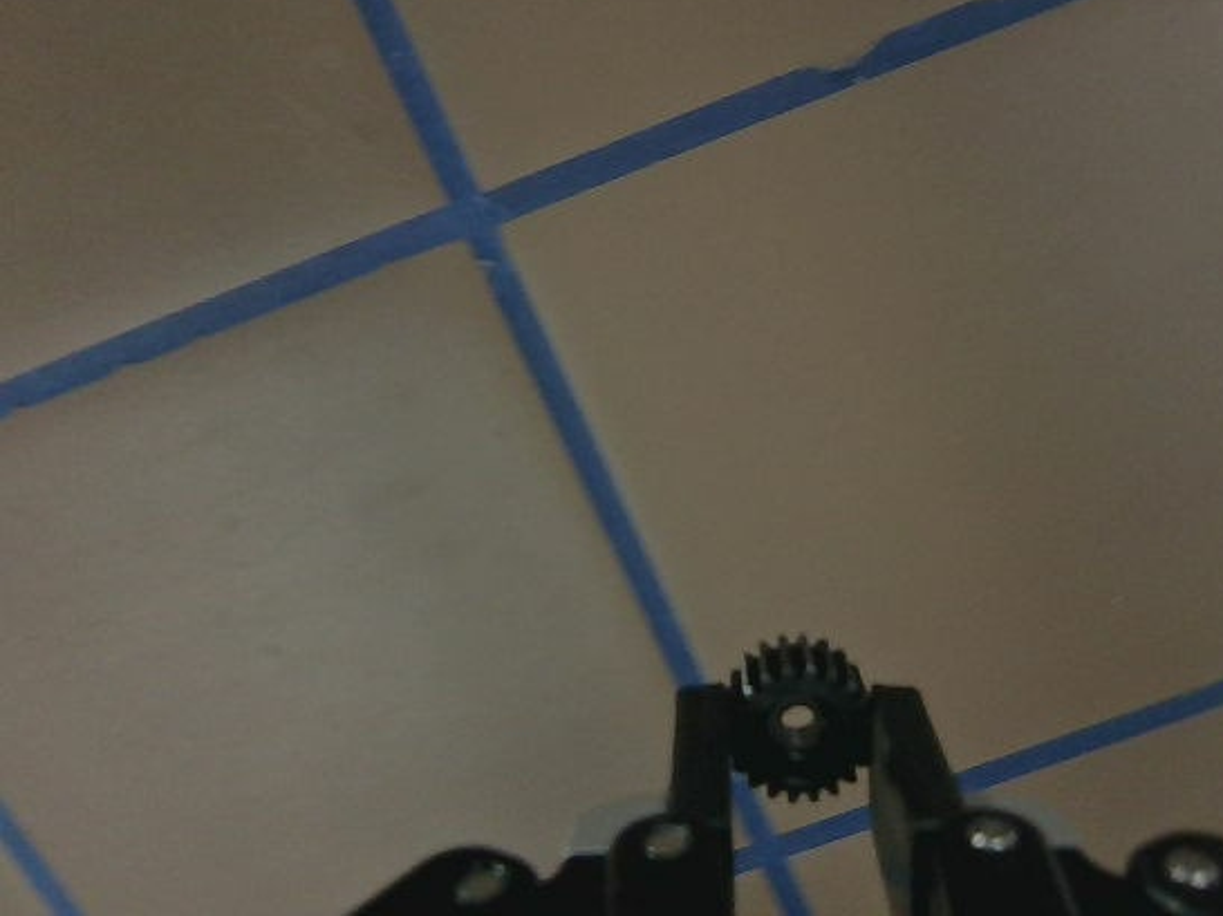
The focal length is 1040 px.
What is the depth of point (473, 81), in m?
0.295
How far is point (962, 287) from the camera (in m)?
0.315
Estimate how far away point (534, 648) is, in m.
0.344
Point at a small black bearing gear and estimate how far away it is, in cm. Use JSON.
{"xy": [803, 720], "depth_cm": 15.4}
